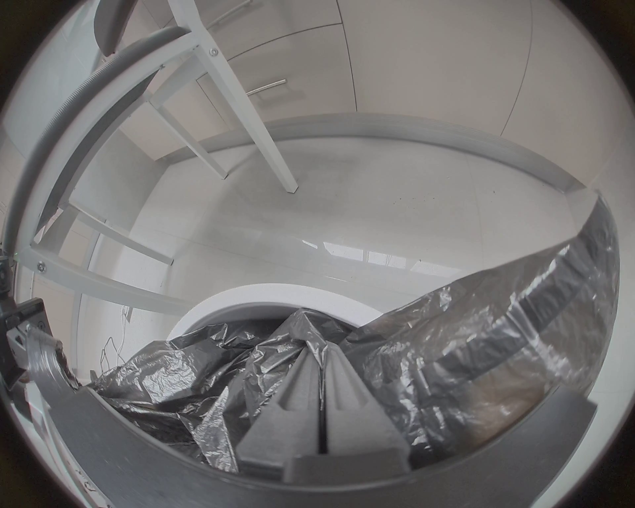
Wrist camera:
depth at point column 252, row 228 (centimetres) = 44
distance camera to point column 358, row 210 (centimetres) = 38
camera range to point column 467, row 206 (centimetres) = 32
